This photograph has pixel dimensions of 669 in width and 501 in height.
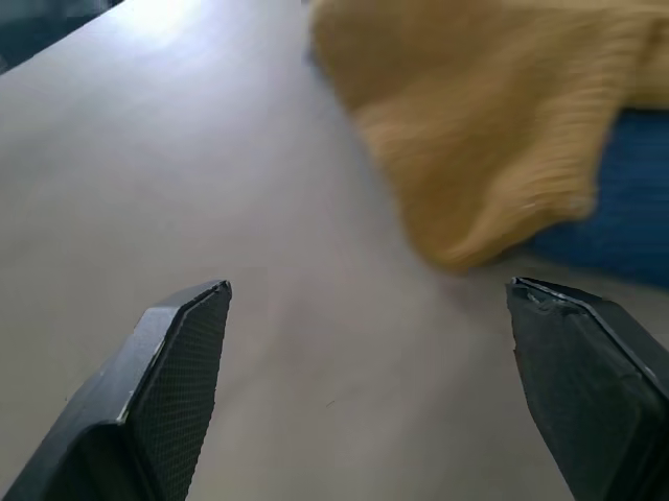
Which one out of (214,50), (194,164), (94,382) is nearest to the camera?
(94,382)

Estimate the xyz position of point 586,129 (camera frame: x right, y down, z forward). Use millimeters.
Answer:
(67, -32, 106)

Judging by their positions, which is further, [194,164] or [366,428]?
[194,164]

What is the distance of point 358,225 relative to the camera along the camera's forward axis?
149 mm

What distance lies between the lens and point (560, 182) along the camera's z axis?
0.101 metres

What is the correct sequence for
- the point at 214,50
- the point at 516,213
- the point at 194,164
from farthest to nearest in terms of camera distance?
the point at 214,50, the point at 194,164, the point at 516,213

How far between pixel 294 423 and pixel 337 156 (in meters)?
0.111

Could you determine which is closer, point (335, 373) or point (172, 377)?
point (172, 377)

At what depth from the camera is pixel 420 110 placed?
5.80 inches

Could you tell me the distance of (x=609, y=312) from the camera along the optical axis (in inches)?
2.75

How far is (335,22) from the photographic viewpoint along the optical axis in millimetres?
179

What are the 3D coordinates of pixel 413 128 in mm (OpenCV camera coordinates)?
(29, -42, 141)

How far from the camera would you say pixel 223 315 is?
9.7 centimetres

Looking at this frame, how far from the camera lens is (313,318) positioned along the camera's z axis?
13.1 cm

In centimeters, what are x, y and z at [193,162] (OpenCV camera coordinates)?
(-6.9, -4.6, 21.1)

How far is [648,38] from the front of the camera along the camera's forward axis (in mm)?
112

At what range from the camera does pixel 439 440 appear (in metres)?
0.096

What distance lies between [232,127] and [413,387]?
16.8 centimetres

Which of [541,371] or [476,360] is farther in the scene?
[476,360]

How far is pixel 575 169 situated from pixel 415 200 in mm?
44

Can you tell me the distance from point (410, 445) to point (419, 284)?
1.82 inches

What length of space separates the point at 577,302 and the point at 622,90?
0.236 ft

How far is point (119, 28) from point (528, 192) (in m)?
0.458
